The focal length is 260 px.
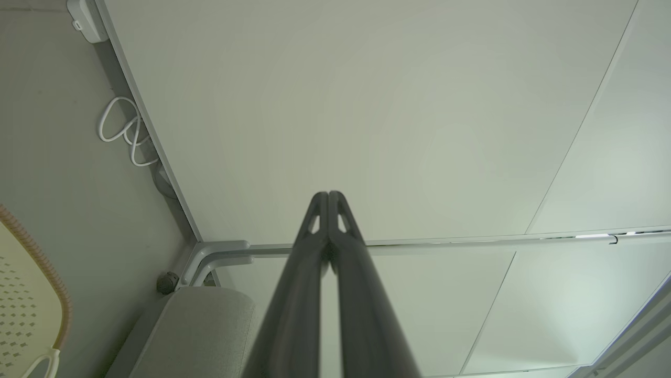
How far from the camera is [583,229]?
907mm

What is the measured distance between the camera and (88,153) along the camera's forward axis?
0.563m

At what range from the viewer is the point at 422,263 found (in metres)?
0.948

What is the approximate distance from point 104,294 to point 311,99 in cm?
68.8

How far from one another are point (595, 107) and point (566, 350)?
4.741 ft

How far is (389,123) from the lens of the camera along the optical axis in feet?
2.250

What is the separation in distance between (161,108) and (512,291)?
4.569ft

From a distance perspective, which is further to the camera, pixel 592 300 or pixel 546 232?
pixel 592 300

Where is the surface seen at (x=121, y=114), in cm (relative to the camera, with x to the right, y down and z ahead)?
(-57.1, -17.7, 66.4)

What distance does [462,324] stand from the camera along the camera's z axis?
3.851 feet

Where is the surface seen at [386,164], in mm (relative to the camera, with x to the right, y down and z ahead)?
(151, -48, 755)

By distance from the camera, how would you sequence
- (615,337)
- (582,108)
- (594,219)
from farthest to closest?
(615,337) > (594,219) > (582,108)

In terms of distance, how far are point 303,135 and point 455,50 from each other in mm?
424

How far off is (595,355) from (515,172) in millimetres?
1556

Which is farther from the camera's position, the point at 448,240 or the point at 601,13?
the point at 448,240

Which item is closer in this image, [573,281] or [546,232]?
[546,232]

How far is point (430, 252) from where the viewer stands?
91.7cm

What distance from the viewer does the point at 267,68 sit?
0.606 meters

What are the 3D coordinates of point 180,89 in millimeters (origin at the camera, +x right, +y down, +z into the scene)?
(-386, -227, 626)

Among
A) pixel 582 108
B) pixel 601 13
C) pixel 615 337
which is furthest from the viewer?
pixel 615 337

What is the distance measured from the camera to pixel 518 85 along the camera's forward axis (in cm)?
63.1

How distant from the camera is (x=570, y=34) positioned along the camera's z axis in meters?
0.566

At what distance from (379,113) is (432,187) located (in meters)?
0.301
